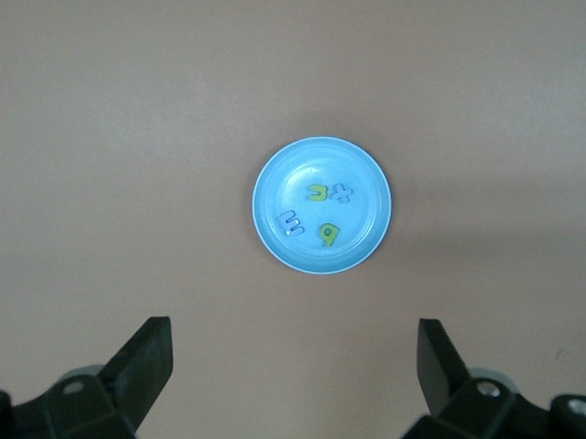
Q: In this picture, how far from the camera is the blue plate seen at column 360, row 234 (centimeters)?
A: It's roughly 62.3 cm from the lens.
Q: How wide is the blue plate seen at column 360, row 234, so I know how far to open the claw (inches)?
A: Best guess: 7.9 in.
